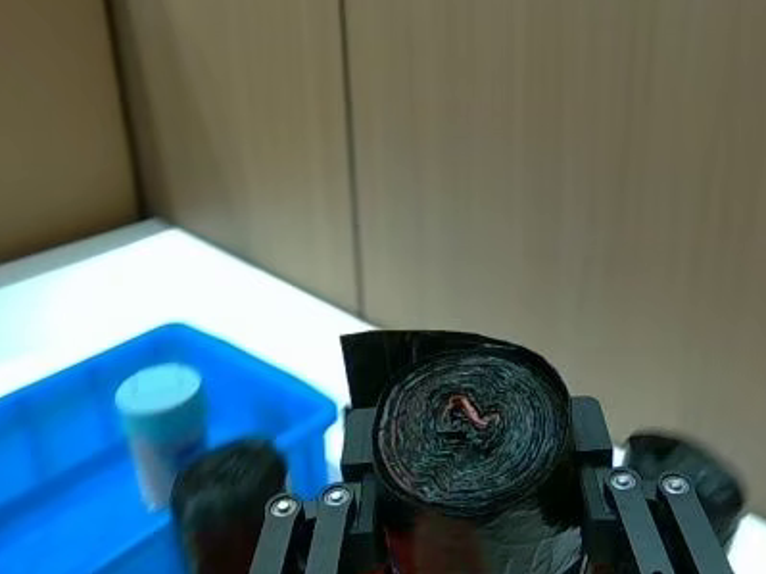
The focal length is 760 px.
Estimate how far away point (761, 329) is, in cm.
43.2
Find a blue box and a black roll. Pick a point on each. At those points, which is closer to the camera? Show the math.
Blue box: at (2, 534), depth ~ 45.2 cm
Black roll: at (471, 442), depth ~ 14.3 cm
Depths: 14.3 < 45.2
Closer: black roll
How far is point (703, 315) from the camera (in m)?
0.456
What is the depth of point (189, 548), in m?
0.262
